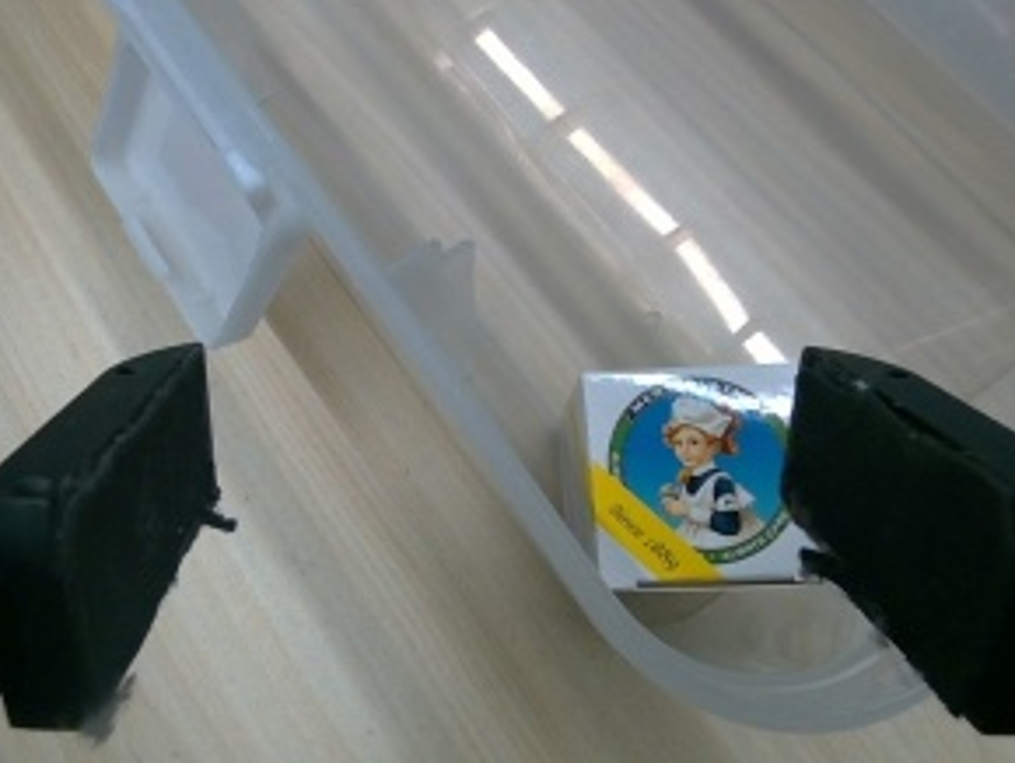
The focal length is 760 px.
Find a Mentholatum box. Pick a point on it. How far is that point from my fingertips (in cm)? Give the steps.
Where the fingertips would meet: at (493, 386), depth ~ 11.2 cm
Mentholatum box: at (673, 453), depth ~ 15.3 cm
Ahead = object depth - fingertip depth = 15.3 - 11.2 = 4.1 cm
Right of the fingertips ~ 4.0 cm
Down from the fingertips ~ 1.6 cm
Distance = sqrt(ahead**2 + right**2 + down**2) = sqrt(4.1**2 + 4.0**2 + 1.6**2) = 5.9 cm
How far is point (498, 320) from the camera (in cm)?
23.6
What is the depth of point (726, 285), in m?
0.235
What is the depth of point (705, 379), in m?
0.158
